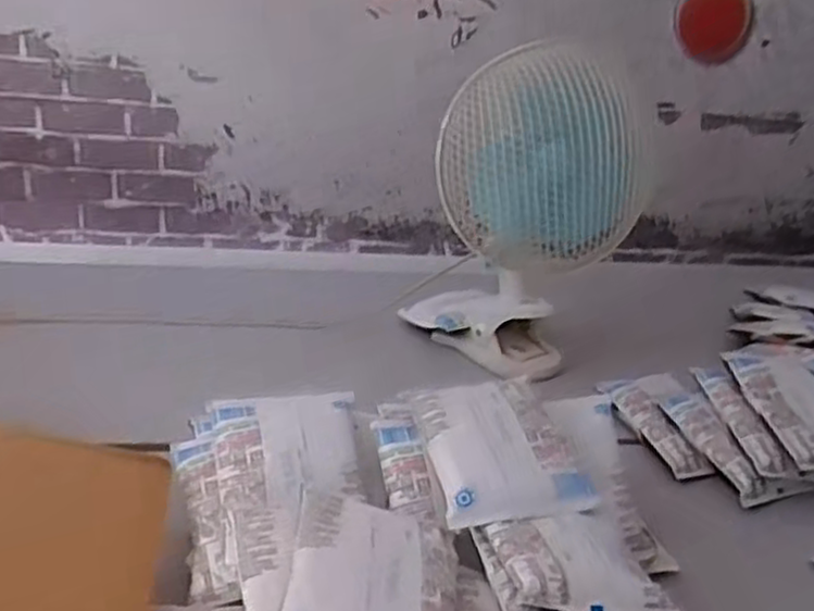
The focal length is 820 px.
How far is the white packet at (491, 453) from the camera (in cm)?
54.4
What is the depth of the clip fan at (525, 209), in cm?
82.9
